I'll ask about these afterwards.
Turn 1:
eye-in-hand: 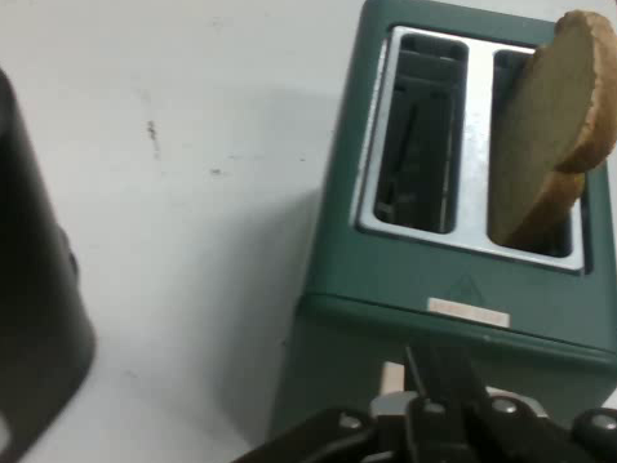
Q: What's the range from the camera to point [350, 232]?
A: 31.3 centimeters
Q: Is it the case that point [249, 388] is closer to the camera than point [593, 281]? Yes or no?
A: No
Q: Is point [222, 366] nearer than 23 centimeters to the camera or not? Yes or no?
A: No
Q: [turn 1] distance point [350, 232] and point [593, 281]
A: 9.7 centimeters
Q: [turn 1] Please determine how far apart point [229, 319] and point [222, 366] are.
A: 3.3 centimeters
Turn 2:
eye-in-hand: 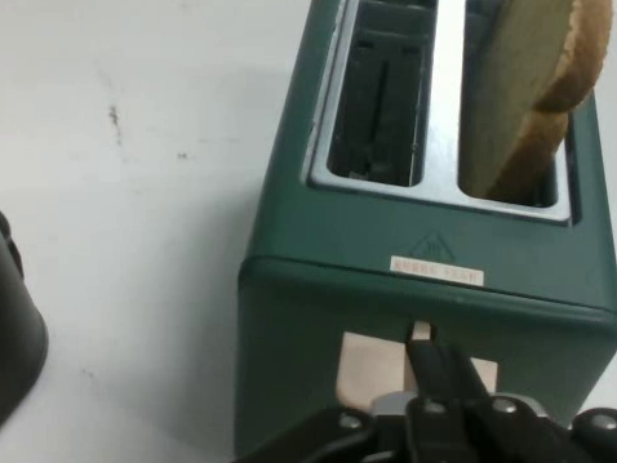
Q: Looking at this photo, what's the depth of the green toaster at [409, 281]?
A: 25.0 centimeters
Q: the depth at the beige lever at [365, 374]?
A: 24.3 centimeters
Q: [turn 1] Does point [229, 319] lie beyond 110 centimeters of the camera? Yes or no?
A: No
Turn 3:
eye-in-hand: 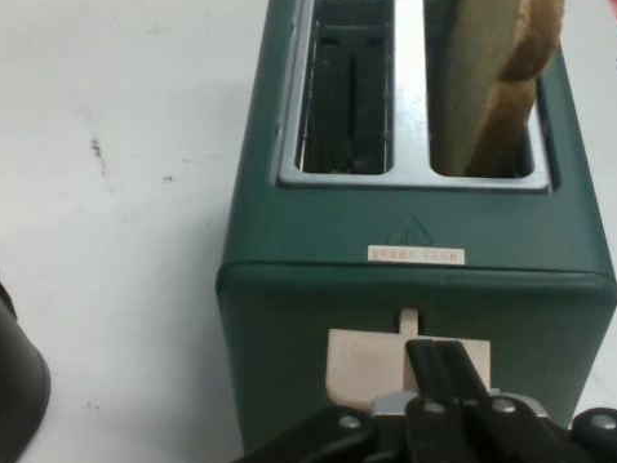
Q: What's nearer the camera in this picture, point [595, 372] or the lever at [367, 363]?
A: The lever at [367, 363]
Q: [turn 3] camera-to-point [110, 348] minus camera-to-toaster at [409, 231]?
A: 15.9 centimeters
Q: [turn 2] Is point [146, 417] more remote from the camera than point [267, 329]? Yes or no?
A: Yes
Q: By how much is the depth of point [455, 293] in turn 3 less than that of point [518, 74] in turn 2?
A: 7.2 centimeters
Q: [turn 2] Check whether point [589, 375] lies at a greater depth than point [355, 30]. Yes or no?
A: No
